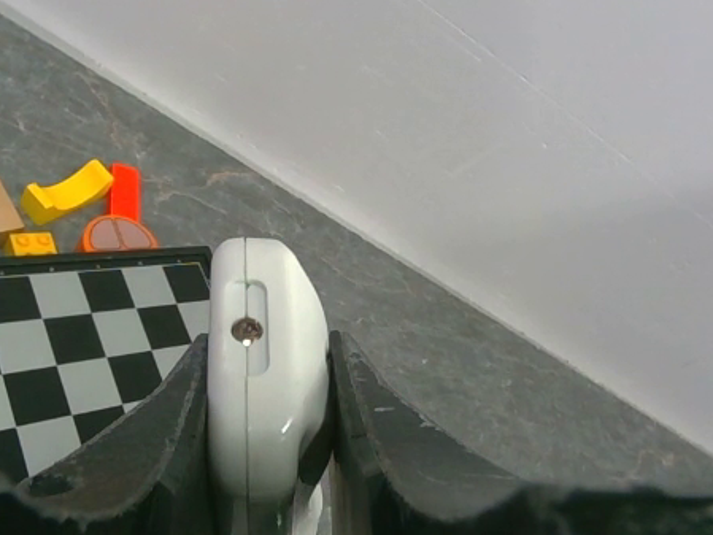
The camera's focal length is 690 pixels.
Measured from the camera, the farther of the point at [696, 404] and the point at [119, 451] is the point at [696, 404].
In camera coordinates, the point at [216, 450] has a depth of 10.6 cm.
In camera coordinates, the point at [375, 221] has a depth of 79.2 cm.
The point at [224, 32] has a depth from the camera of 66.0 cm.
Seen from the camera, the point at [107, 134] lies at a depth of 62.5 cm.
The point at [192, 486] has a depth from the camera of 8.9 cm.
